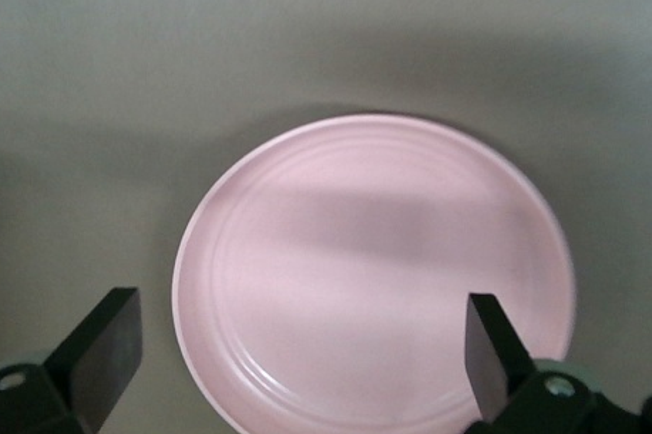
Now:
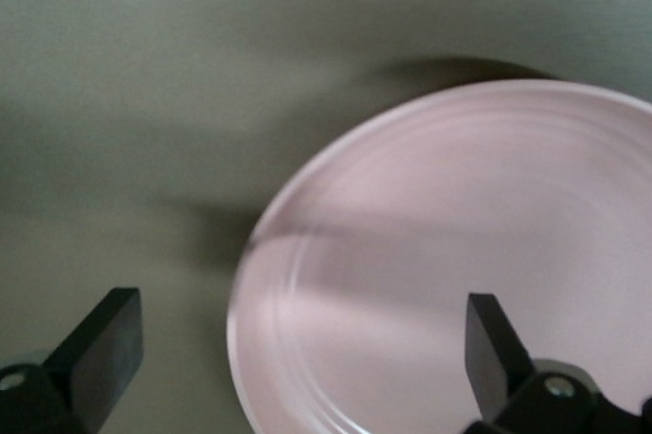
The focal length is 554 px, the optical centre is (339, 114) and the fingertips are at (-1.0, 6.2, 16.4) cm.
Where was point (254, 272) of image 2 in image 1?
[195, 246]
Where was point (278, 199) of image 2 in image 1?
[214, 189]
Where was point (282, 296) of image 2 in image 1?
[216, 264]
